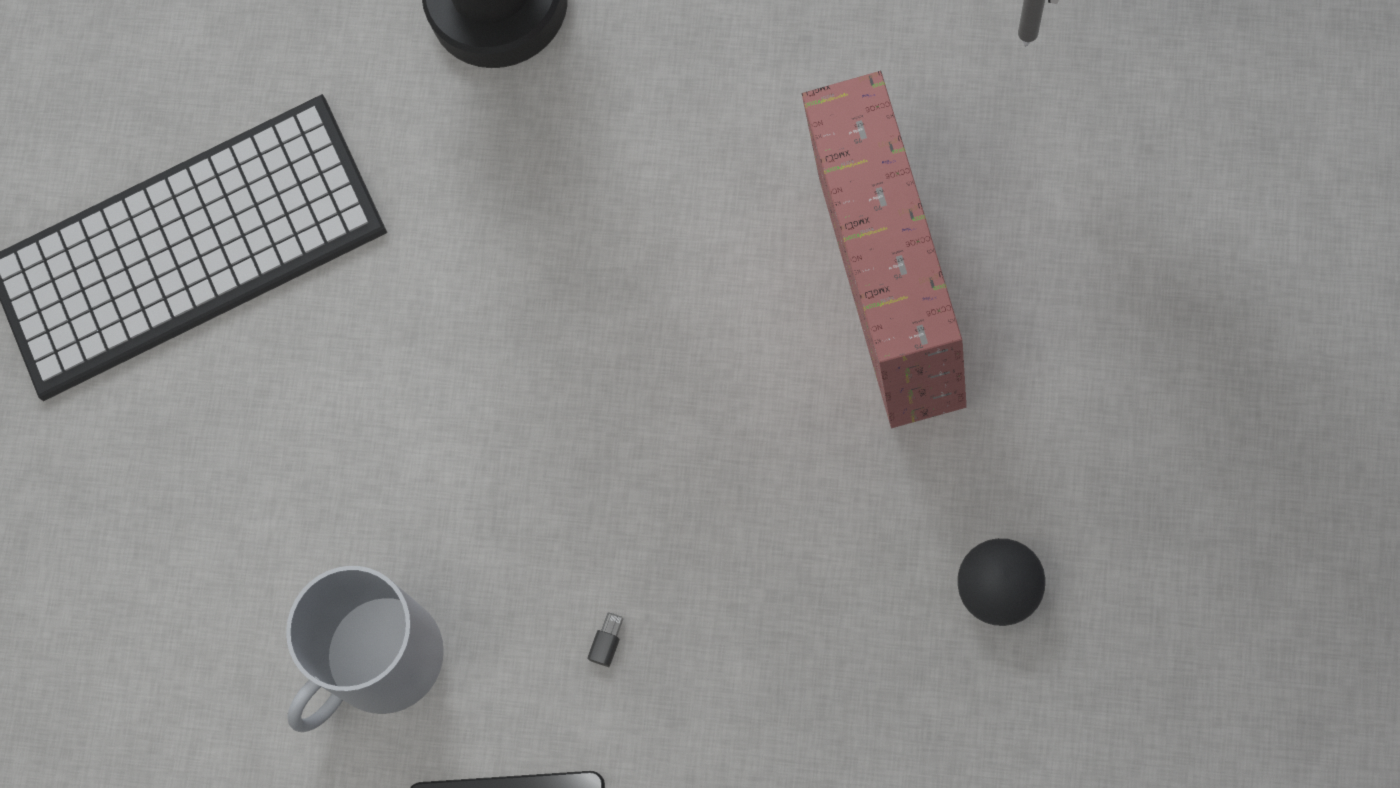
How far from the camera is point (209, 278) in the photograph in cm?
186.7

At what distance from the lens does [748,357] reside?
180.7 centimetres

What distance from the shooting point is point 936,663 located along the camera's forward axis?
172.3cm

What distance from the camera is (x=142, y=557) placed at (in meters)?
1.822

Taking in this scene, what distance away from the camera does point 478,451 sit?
181.3cm

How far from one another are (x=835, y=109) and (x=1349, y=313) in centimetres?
41.9

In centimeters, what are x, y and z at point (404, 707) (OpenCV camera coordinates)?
(-21.9, 23.2, 175.8)

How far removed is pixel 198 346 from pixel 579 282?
0.305m

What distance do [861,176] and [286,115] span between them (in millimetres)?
509

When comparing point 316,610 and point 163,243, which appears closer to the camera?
point 316,610

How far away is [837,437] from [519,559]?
256 mm

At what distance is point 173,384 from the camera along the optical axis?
6.102 feet

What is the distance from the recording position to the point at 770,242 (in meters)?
1.832

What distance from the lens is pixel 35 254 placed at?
6.194ft

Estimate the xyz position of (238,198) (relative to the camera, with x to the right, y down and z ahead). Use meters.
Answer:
(-0.365, -0.155, 1.880)

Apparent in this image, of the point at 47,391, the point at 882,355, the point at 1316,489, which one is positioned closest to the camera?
the point at 882,355

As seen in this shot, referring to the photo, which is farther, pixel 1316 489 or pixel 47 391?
pixel 47 391
